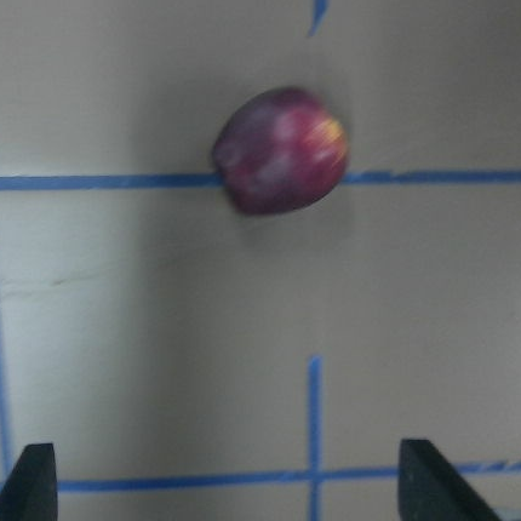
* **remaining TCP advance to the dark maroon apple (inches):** 9
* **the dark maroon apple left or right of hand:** right
